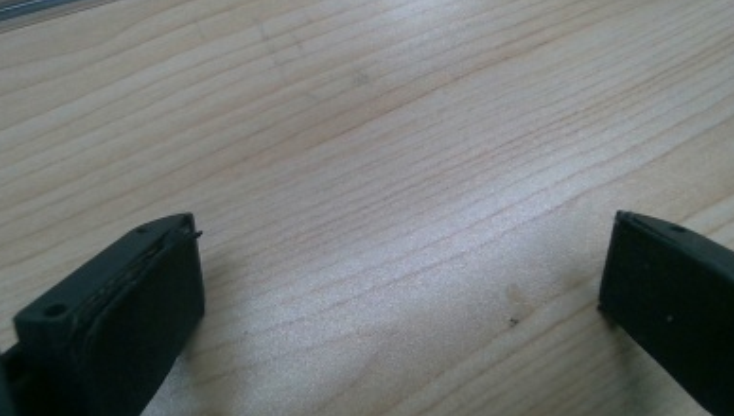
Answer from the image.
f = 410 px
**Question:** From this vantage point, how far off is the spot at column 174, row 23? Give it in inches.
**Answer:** about 5.3 in

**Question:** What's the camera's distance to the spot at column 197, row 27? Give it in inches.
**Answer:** about 5.3 in

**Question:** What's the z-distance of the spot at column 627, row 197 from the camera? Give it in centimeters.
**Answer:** about 11.0 cm

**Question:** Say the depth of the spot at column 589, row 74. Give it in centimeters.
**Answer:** about 12.8 cm

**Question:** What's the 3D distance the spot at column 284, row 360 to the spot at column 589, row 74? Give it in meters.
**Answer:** about 0.121 m

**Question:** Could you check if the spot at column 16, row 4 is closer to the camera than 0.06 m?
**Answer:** no

